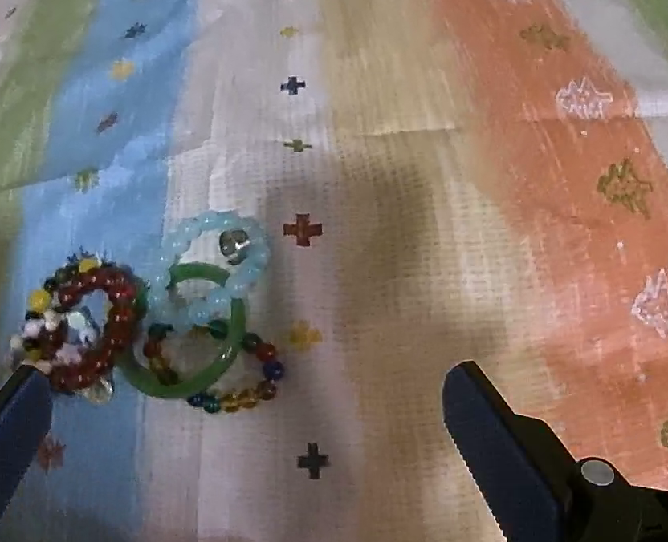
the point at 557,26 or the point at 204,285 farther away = point at 557,26
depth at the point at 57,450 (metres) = 0.22
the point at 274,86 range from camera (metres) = 0.30
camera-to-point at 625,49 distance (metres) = 0.29
